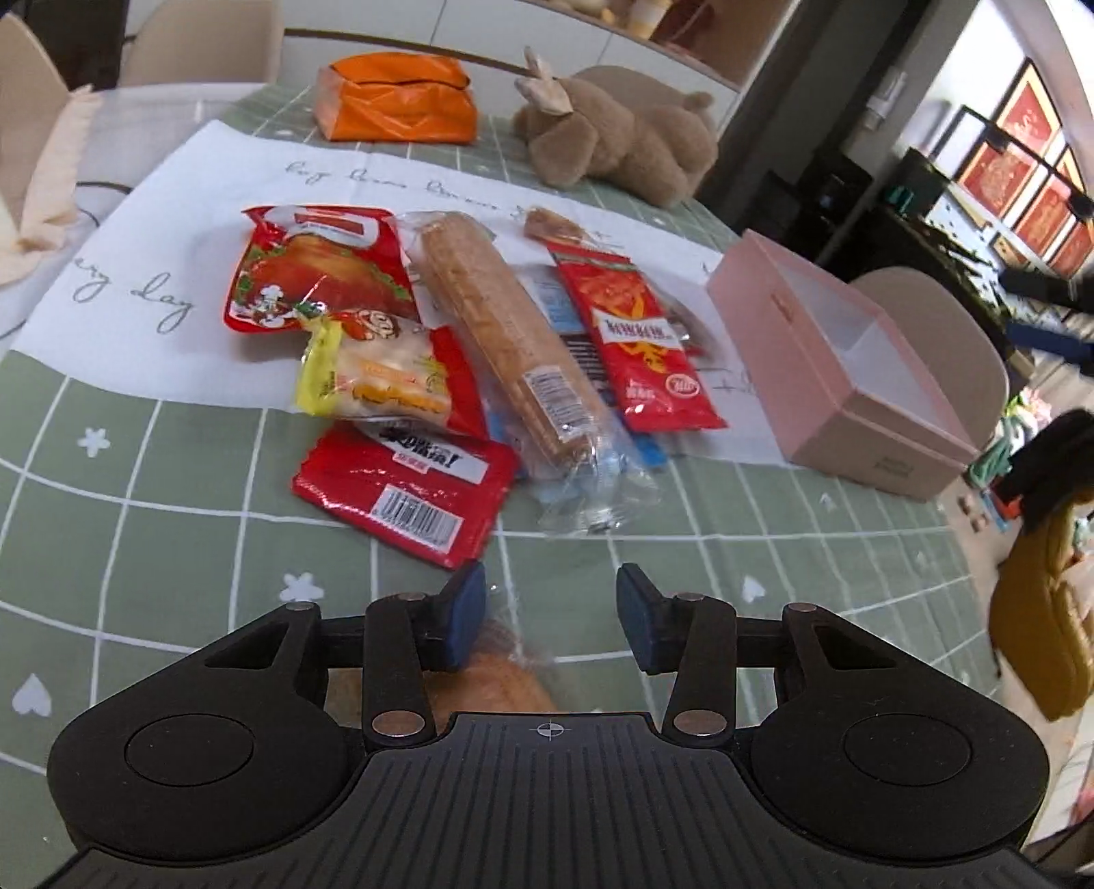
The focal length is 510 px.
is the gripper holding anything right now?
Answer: No, the jaws are open with nothing gripped between them.
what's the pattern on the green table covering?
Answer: white grid lines, flowers and hearts
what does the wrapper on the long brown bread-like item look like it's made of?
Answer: clear plastic film
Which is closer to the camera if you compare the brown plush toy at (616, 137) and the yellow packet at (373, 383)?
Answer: The yellow packet.
